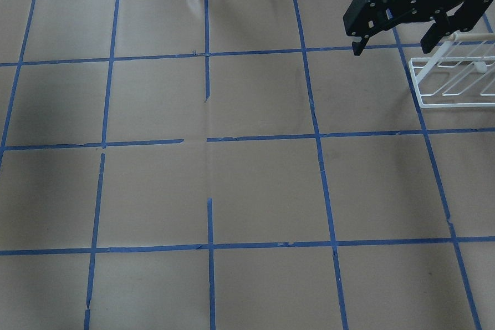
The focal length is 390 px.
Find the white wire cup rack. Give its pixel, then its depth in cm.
(473, 73), 90.4 cm
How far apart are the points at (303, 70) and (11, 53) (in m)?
0.75
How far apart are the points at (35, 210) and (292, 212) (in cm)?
54.7
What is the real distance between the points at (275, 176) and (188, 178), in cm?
18.9
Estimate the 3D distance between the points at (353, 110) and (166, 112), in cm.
43.7
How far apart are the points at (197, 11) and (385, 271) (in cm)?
76.5
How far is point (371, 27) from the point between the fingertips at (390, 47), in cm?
7.4
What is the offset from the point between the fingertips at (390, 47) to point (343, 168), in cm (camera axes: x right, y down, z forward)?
5.5, 18.1, 31.7
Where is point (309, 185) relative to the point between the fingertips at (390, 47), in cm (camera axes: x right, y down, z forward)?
-2.2, 21.6, 30.5
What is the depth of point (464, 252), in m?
0.76
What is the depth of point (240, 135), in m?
0.88
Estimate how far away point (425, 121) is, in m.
0.87
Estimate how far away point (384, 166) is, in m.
0.83
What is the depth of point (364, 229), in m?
0.78
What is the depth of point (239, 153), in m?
0.87
